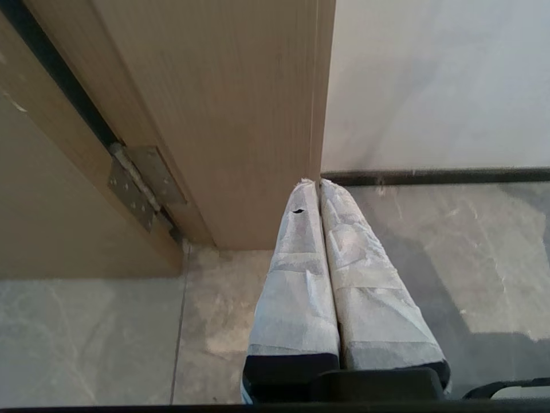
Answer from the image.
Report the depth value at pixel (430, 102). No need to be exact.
Roughly 0.61 meters
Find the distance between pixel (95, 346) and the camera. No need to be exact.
Roughly 0.67 meters
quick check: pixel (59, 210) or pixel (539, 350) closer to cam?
Pixel (59, 210)
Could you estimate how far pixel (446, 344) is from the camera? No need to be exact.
Roughly 0.66 meters
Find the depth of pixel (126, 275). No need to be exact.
Roughly 0.70 meters
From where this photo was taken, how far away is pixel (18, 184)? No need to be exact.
Roughly 0.42 meters
